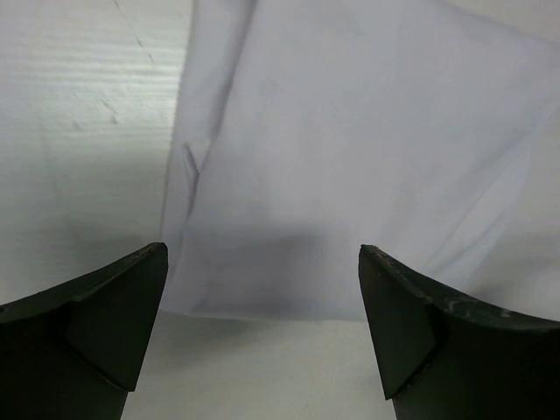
Checking: how far is the spot at pixel x=208, y=108 from my camera right now in mm? A rough figure will do.
Answer: 182 millimetres
Between the spot at pixel x=89, y=343 and the spot at pixel x=18, y=379, what's closest to the camera?
Answer: the spot at pixel x=18, y=379
is the spot at pixel x=479, y=115 nearer to camera compared to the spot at pixel x=555, y=185
Answer yes or no.
Answer: yes
How far does the camera sit from the spot at pixel x=352, y=211 in mm? A rough figure will do.
Answer: 227 millimetres
Estimate how far the spot at pixel x=555, y=185 lies from the spot at pixel x=18, y=379 in the physical scene. I need it in mm. A rough figure will do.
Answer: 379 millimetres
What's the camera depth reading for the spot at pixel x=181, y=76 in mm? A rough figure will do.
Answer: 174 millimetres
Kindly provide the distance between the spot at pixel x=89, y=343 and the spot at pixel x=352, y=211. I need it in mm. A rough figure will do.
Answer: 174 millimetres
